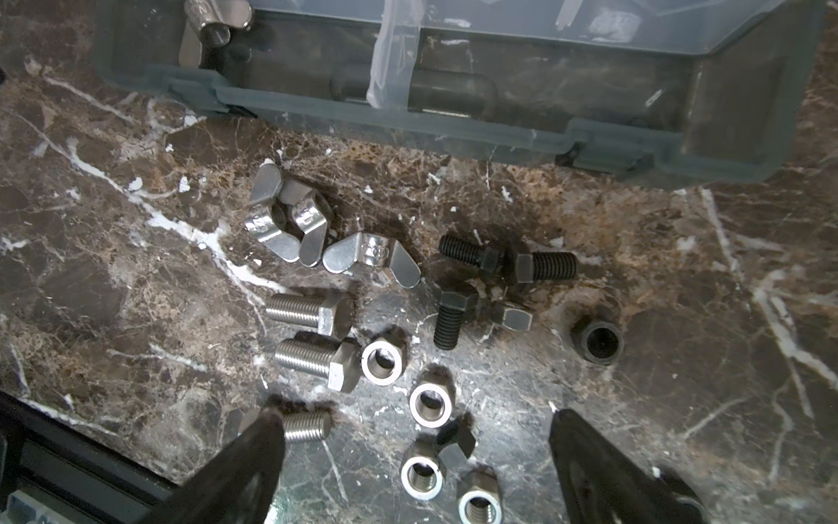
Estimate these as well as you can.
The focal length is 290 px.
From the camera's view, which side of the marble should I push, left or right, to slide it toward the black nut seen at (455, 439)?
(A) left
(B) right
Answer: (A) left
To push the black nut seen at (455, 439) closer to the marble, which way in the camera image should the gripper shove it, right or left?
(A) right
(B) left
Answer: (B) left
